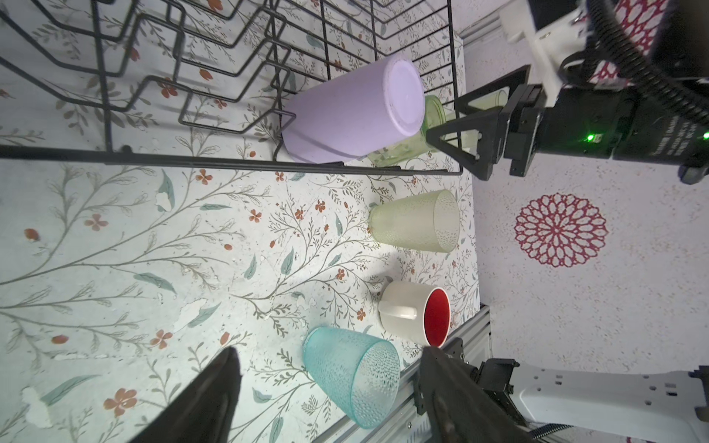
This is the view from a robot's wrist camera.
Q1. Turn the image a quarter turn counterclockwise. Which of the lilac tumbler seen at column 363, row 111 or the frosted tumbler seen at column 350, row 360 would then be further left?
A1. the lilac tumbler

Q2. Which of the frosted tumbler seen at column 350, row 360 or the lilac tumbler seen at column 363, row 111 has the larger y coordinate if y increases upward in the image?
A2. the lilac tumbler

